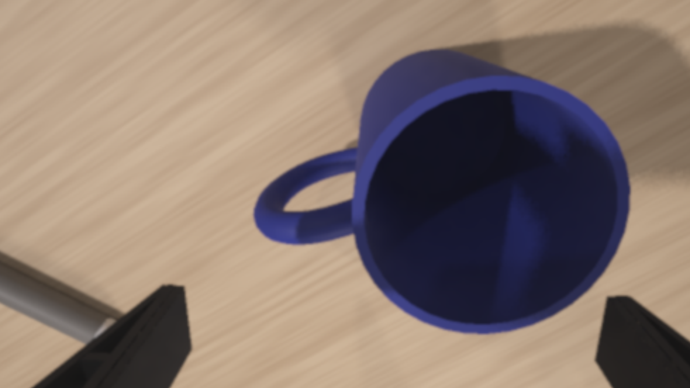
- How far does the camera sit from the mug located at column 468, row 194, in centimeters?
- About 22.0 cm from the camera.
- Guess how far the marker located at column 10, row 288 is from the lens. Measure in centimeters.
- Roughly 24.8 cm from the viewpoint.
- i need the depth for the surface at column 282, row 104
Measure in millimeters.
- I'd say 227 mm.
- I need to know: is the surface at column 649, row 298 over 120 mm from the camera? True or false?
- True
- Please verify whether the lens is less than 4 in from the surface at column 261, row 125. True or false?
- False
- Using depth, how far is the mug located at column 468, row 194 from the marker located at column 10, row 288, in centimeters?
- Roughly 22.0 cm.
